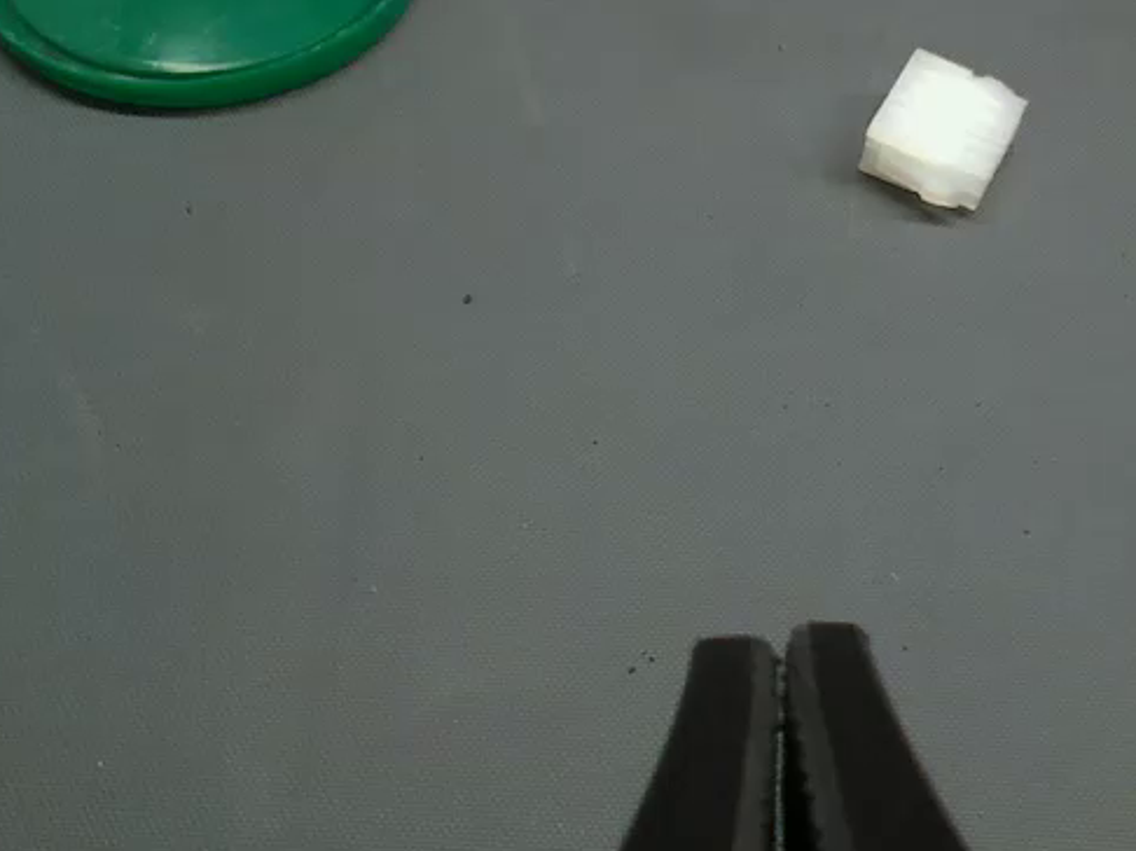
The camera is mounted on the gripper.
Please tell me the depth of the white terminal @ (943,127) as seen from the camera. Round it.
27 centimetres
